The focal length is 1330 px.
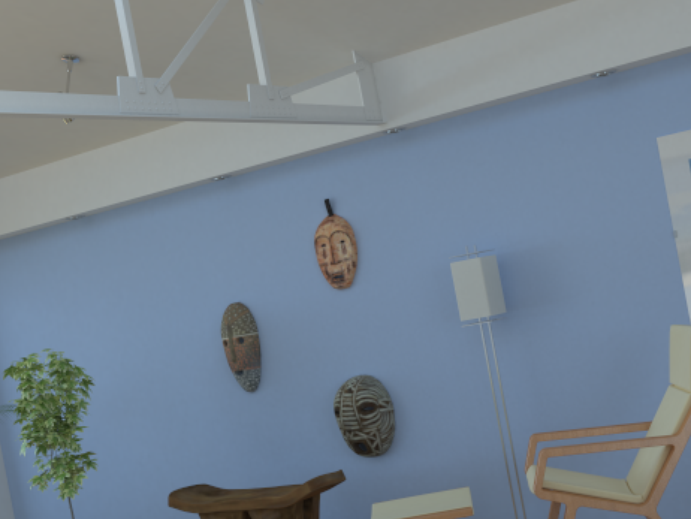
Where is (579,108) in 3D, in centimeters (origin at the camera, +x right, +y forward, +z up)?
(115, 657, 74)

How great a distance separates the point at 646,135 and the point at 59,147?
3.61 m

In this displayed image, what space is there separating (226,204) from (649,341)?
269 cm

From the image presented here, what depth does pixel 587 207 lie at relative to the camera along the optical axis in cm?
658

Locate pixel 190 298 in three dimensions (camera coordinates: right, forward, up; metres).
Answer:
(-0.94, 8.04, -0.24)

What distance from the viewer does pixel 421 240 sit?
7.12 m

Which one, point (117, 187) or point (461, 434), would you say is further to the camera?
point (117, 187)

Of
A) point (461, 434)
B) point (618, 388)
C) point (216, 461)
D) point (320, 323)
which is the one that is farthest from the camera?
point (216, 461)

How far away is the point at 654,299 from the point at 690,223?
1.35ft

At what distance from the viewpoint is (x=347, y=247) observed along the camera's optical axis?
24.1 ft

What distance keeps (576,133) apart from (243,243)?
2.18 metres

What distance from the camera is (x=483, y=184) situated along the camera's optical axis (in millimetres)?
6890

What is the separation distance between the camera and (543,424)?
6793 mm

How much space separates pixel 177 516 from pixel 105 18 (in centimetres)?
323

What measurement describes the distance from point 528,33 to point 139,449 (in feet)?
12.1

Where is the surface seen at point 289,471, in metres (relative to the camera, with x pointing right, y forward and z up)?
(-0.33, 7.72, -1.25)

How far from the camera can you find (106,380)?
848cm

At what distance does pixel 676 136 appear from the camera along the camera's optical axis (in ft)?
20.7

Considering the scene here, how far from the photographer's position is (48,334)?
28.6 ft

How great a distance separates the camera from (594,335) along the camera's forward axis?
6603mm

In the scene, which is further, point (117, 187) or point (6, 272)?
point (6, 272)

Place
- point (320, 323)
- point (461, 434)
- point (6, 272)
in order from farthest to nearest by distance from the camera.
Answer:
1. point (6, 272)
2. point (320, 323)
3. point (461, 434)
